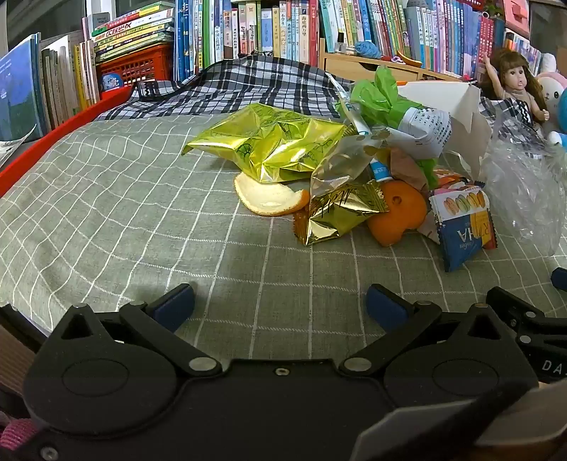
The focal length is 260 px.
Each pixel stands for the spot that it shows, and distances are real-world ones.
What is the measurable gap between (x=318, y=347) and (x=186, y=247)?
0.113 m

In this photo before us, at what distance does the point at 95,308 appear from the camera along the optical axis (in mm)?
137

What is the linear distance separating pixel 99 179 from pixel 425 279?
335mm

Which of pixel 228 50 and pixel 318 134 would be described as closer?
pixel 318 134

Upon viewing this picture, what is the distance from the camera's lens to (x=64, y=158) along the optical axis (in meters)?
0.287

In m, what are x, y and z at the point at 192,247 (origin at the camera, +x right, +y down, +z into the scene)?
(-0.064, 0.017, 0.181)

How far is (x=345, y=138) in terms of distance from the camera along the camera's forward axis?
6.73 inches

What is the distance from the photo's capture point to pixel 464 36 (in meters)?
0.444

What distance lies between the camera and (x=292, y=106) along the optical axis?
0.423 meters

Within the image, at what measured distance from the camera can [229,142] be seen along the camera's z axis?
196 millimetres

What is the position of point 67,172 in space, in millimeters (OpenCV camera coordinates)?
(-291, -71, 267)

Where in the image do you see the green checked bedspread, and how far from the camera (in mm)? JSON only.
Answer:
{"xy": [142, 220], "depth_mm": 202}

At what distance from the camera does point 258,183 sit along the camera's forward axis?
211 mm

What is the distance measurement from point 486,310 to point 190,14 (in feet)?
2.335

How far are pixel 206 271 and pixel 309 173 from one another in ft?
0.357

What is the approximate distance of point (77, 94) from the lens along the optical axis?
445mm

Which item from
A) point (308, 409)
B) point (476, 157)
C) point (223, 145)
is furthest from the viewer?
point (476, 157)

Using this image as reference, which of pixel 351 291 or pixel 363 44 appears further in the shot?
pixel 363 44
